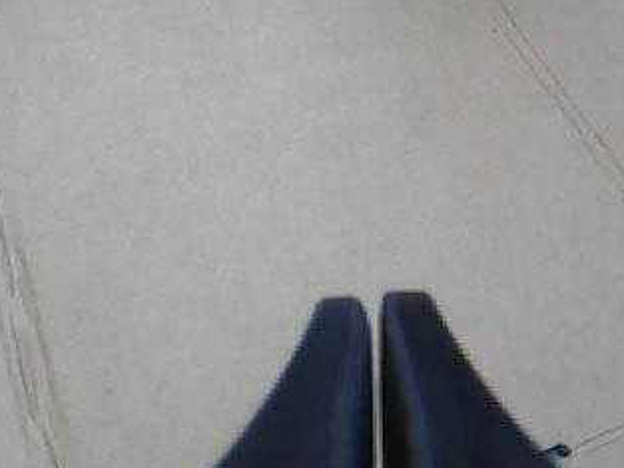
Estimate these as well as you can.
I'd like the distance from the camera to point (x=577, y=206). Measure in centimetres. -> 29.5 cm.
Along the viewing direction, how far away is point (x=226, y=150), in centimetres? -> 30.7 cm.
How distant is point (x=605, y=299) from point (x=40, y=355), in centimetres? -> 15.3 cm.
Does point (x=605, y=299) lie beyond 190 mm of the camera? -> Yes.
